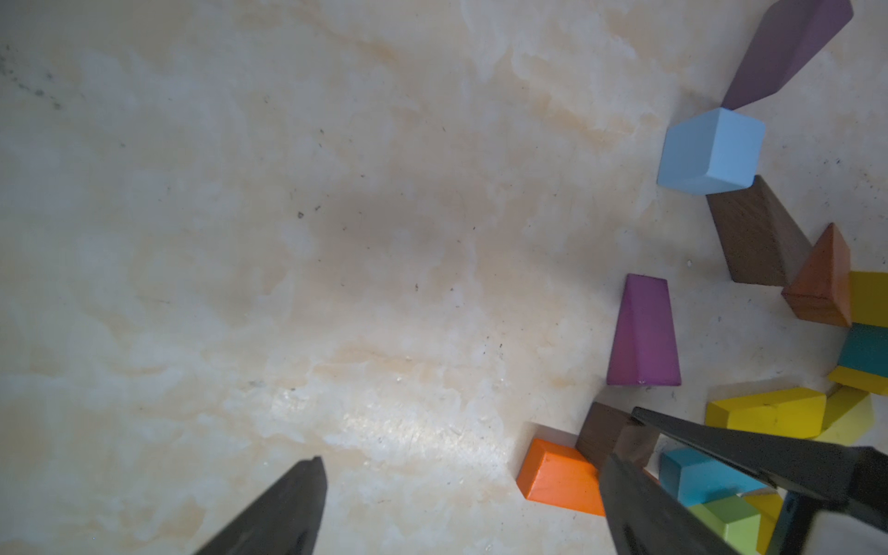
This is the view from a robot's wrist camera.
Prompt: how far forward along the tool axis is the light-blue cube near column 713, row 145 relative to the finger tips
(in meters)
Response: Looks like 0.101 m.

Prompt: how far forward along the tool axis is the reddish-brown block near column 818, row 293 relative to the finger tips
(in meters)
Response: Looks like 0.114 m.

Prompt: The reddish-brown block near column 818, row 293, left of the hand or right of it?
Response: Right!

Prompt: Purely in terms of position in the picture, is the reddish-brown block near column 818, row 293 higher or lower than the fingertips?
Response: In the picture, the reddish-brown block near column 818, row 293 appears higher than the fingertips.

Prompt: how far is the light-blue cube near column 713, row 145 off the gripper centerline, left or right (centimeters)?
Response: Roughly 12.4 cm right.

